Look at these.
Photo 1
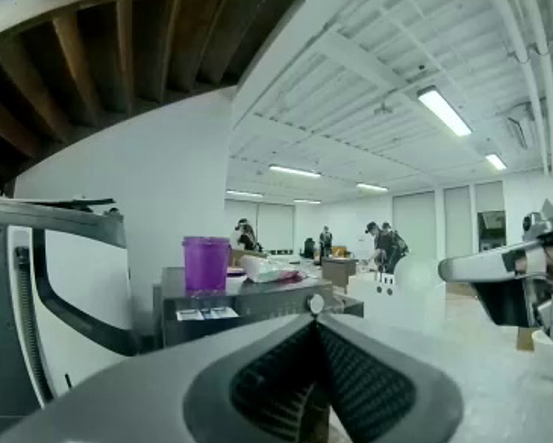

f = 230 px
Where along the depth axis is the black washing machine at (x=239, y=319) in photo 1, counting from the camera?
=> 54 centimeters.
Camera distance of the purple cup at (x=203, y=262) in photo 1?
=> 73 centimeters.
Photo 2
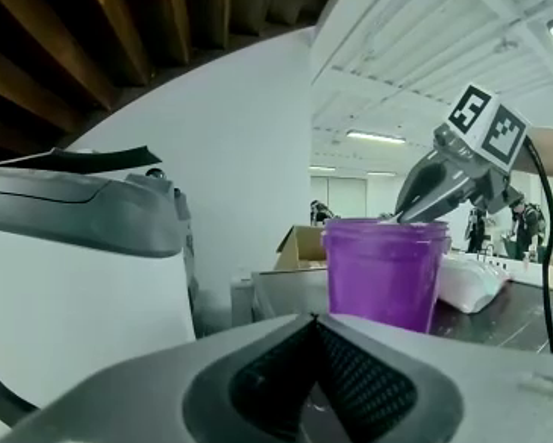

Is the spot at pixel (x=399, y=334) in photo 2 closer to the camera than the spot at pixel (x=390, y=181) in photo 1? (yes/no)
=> Yes.
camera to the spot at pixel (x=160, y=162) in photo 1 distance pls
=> 186 centimeters.
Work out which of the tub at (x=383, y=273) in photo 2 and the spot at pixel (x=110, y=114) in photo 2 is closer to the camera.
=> The tub at (x=383, y=273) in photo 2.
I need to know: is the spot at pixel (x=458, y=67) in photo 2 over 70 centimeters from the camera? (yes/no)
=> Yes.
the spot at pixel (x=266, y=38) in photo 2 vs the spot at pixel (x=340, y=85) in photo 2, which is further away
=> The spot at pixel (x=340, y=85) in photo 2.
